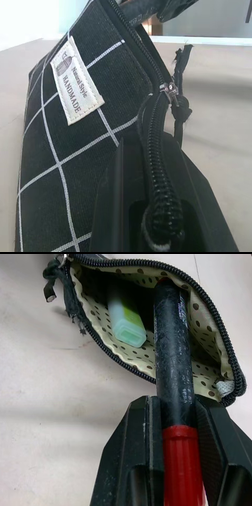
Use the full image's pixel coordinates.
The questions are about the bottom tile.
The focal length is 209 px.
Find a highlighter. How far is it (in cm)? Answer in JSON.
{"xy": [126, 323], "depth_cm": 13.3}
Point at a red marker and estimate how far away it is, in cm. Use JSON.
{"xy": [175, 396], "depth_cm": 9.1}
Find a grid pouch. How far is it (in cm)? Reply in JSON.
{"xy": [206, 327], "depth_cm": 10.9}
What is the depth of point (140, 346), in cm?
14.5
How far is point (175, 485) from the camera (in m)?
0.075
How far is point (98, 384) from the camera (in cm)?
21.4
